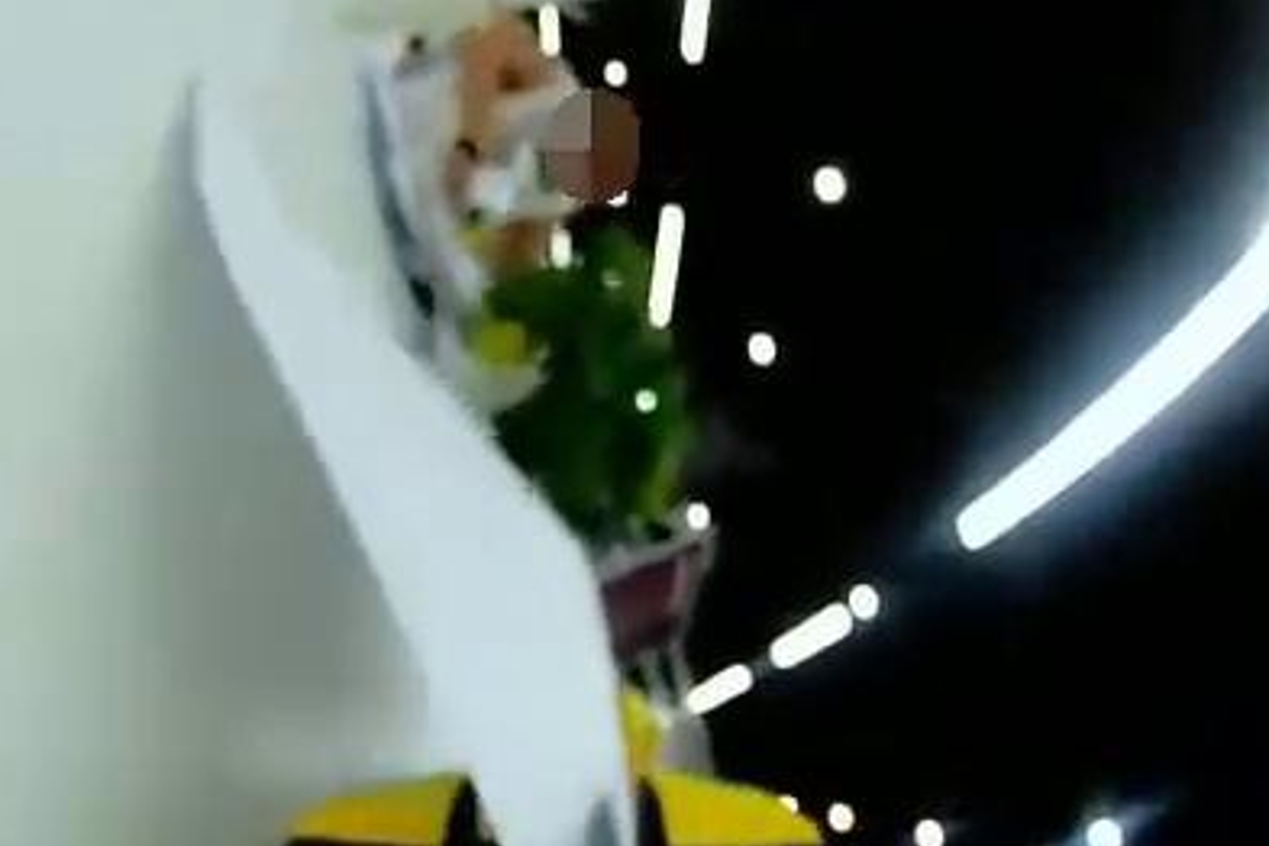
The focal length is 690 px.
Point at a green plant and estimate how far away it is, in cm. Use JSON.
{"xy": [602, 434], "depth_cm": 64.3}
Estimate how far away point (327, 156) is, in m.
0.351
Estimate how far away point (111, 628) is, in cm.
8.1
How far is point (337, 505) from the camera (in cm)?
23.2
